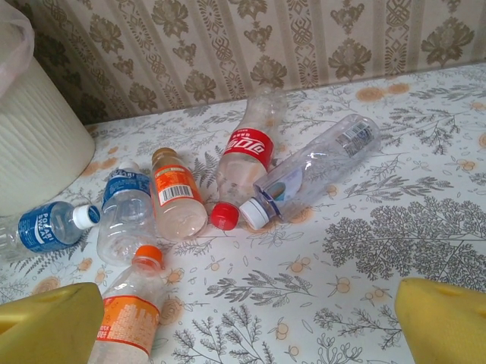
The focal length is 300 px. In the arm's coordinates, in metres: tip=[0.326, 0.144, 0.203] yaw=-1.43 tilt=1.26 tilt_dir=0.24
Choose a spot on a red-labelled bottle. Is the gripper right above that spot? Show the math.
Red-labelled bottle: at (243, 155)
Going straight down, the gripper lands: below the picture
Offset right in the picture ~ -0.039 m
Offset up in the picture ~ 0.231 m
Picture right, in the arm's axes = (cos(yaw), sin(yaw)) = (cos(-1.43), sin(-1.43)) = (0.140, -0.990)
Picture up, in the arm's axes = (-sin(yaw), cos(yaw)) = (0.990, 0.140)
Move = offset right * picture right + offset up * picture up = -0.039 * (0.140, -0.990) + 0.231 * (0.990, 0.140) = (0.223, 0.071) m
Target = tip + move = (0.326, 0.144) + (0.223, 0.071) = (0.549, 0.215) m
Distance to move = sqrt(0.223**2 + 0.071**2) = 0.234 m
Lined up (within 0.02 m)? 0.234 >= 0.02, so no
